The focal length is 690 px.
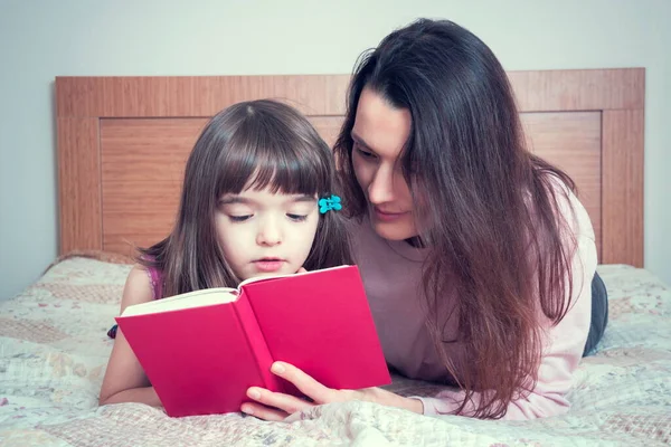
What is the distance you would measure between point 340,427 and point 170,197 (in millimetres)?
1941

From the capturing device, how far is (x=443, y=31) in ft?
3.69

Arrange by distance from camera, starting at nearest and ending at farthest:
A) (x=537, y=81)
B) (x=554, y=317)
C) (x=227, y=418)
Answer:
(x=227, y=418) < (x=554, y=317) < (x=537, y=81)

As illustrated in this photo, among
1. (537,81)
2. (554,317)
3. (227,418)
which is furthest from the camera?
(537,81)

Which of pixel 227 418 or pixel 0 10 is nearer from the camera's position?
pixel 227 418

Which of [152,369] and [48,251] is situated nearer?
[152,369]

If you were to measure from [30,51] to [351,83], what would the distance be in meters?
1.89

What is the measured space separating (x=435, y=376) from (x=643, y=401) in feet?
1.32

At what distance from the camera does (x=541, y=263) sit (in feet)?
3.81

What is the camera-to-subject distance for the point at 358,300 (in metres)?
0.94

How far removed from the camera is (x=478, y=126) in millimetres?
1078

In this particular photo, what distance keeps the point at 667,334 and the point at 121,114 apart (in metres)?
2.02

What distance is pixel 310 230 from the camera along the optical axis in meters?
1.18

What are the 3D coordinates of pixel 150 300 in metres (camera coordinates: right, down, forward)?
(-0.33, 0.14, 1.25)

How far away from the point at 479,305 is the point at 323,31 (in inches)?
70.5

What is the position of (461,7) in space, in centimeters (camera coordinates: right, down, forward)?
(48, -82, 264)

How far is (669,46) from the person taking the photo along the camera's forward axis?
266 centimetres

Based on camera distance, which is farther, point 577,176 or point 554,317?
point 577,176

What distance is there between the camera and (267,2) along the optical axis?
8.68 feet

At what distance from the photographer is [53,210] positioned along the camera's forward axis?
273 cm

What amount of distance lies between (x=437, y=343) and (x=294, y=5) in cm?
185

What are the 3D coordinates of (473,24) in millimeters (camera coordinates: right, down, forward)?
(525, -759, 2637)

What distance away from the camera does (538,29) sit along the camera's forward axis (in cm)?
265
